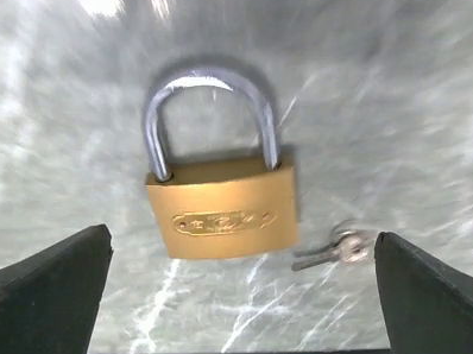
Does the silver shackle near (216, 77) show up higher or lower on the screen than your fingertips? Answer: higher
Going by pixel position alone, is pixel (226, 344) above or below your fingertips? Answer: below
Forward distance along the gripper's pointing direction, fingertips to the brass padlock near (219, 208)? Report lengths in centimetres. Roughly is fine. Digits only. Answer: 5
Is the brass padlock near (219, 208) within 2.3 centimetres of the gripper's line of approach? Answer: no
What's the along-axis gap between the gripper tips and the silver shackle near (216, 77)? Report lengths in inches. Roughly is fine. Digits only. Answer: 3
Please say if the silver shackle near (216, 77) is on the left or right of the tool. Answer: left
